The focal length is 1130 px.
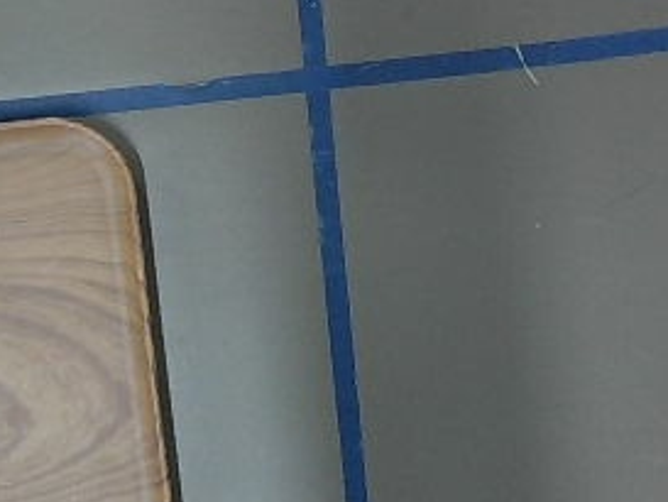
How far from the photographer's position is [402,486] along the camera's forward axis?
1.681 feet

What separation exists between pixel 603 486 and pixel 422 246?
0.450 feet

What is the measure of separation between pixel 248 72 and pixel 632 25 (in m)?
0.163

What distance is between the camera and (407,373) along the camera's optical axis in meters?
0.505

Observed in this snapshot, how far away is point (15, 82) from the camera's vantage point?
18.38 inches

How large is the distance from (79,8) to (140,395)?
168 millimetres

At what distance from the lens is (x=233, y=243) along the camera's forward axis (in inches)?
19.20

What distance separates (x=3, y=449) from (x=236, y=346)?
112 mm

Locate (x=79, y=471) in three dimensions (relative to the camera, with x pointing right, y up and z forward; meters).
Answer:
(-0.112, -0.097, 0.493)

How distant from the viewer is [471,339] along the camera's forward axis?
1.658ft

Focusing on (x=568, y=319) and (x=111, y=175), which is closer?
(x=111, y=175)

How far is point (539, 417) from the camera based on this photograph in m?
0.514

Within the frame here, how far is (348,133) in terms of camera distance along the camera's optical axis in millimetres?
486

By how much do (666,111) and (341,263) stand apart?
0.501 ft

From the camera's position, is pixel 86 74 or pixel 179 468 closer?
pixel 86 74

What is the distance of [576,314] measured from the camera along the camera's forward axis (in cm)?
50.9

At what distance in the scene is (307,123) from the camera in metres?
0.483

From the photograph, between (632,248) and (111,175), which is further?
(632,248)

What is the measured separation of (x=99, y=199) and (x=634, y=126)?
0.231 meters

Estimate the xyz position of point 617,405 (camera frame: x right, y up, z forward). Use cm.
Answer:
(12.5, -6.8, 51.7)

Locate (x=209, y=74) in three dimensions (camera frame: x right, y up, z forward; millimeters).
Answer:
(-53, 74, 475)
